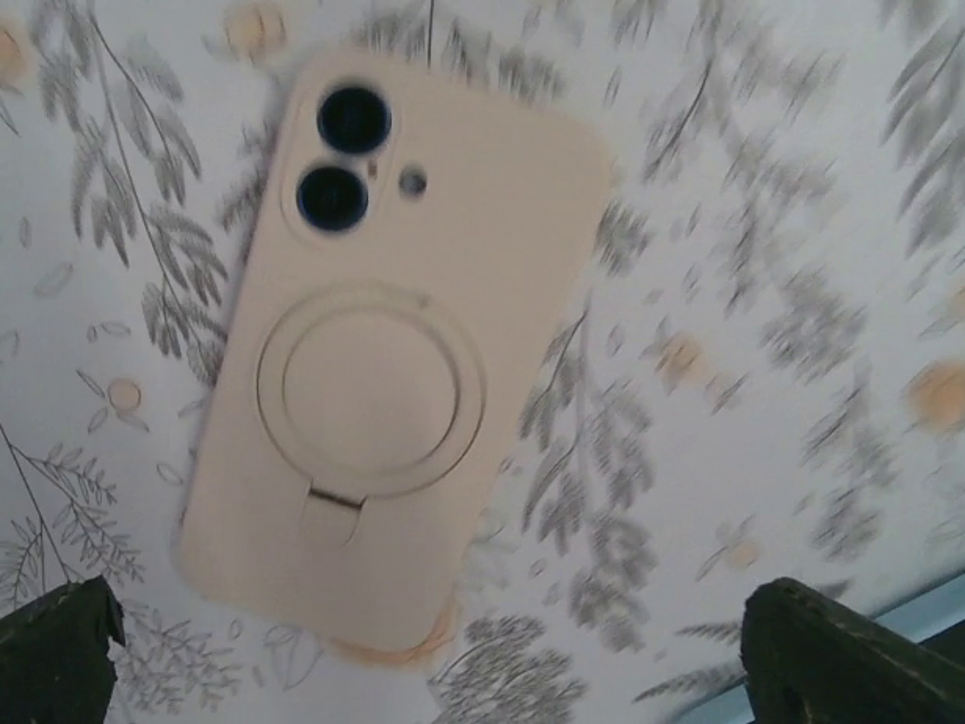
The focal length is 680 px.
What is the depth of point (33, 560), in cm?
20.4
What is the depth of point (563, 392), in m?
0.180
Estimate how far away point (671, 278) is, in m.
0.169
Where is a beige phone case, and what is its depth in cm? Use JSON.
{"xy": [395, 320], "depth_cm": 17.5}
